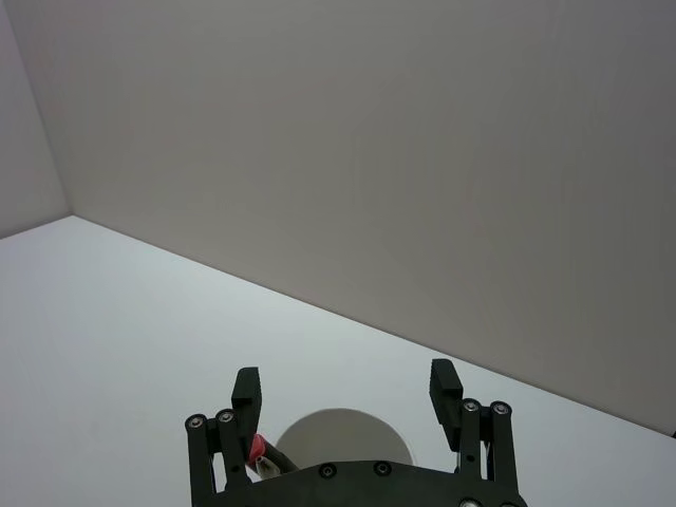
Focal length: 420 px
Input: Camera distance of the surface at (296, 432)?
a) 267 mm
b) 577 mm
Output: a)
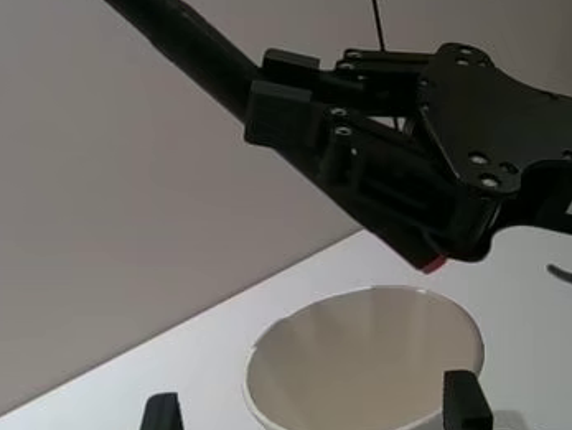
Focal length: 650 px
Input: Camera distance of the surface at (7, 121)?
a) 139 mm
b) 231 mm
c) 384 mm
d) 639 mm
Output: c)
